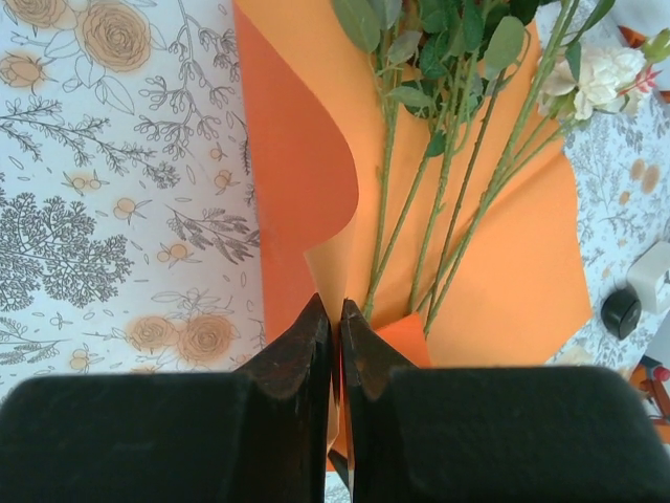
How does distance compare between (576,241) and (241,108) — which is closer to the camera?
(241,108)

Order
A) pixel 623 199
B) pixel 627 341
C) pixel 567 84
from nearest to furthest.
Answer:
1. pixel 567 84
2. pixel 623 199
3. pixel 627 341

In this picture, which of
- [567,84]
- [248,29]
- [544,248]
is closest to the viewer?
[248,29]

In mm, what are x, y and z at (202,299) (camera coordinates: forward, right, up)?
(320, -100, -37)

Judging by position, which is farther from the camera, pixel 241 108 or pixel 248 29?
pixel 241 108

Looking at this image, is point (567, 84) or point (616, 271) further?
point (616, 271)

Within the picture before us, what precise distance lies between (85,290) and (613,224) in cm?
61.3

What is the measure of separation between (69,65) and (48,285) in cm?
14.0

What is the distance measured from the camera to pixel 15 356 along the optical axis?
10.79 inches

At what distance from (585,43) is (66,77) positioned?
469 mm

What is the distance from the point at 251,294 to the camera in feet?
1.108

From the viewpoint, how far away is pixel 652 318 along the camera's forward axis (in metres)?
0.679

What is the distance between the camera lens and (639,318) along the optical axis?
23.95 inches

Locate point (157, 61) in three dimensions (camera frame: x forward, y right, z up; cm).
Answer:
(25.9, -11.1, 12.2)

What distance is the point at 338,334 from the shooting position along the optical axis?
10.3 cm

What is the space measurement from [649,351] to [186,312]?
2.761 feet

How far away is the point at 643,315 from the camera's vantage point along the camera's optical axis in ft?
2.171

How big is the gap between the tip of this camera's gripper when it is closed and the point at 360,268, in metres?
0.230

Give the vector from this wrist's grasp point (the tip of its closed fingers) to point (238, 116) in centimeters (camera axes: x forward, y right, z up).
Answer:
(14.2, -6.7, 11.5)

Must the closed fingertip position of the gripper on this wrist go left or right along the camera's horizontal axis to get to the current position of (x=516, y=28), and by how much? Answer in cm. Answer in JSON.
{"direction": "right", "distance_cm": 12.8}

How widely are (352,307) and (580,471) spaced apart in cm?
10.0

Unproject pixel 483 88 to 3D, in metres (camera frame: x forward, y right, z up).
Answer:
(0.336, 0.125, 0.135)

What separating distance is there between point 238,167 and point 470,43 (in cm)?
18.3

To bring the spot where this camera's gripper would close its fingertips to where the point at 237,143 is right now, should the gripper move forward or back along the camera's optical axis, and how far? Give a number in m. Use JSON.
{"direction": "forward", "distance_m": 0.147}

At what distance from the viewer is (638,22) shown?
1.474 feet

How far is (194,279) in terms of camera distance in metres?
0.313

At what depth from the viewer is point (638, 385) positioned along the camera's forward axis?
0.753 m
